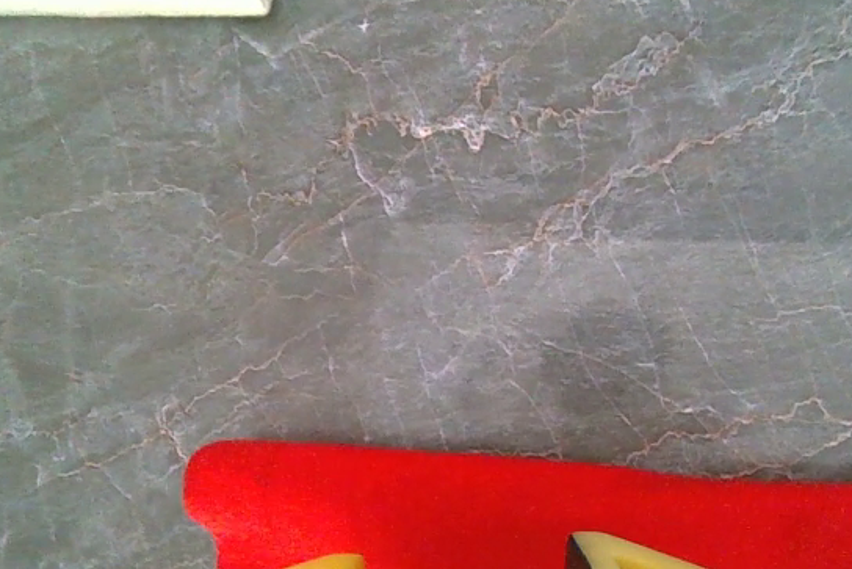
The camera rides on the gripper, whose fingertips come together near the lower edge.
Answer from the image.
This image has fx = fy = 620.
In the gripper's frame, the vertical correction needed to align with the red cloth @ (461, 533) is 1.0 in down.
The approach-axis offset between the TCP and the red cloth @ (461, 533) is 1.4 in.
